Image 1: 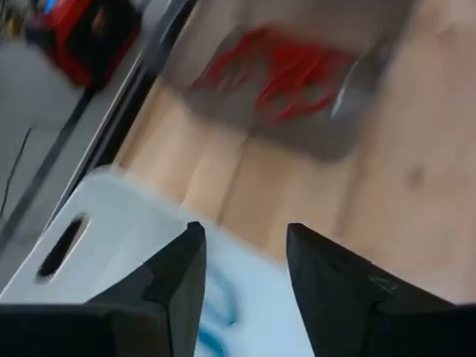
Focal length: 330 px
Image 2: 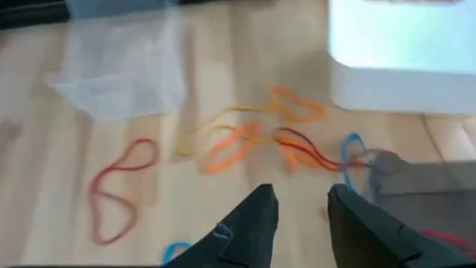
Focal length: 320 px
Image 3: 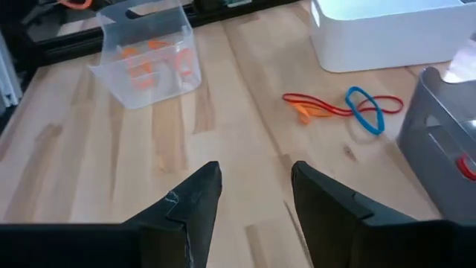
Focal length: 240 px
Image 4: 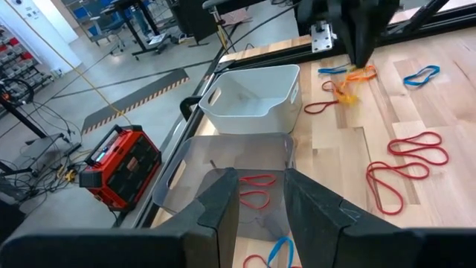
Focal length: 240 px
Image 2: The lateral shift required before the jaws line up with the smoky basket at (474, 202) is 18.9 centimeters to the right.
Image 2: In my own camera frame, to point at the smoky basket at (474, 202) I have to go down.
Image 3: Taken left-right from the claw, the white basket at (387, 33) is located 16.9 centimeters to the right.
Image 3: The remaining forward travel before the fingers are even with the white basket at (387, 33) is 21.7 centimeters.
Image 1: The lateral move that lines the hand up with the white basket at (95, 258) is 11.4 centimeters to the left.
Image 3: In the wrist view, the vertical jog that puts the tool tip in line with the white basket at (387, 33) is 6.5 centimeters up.
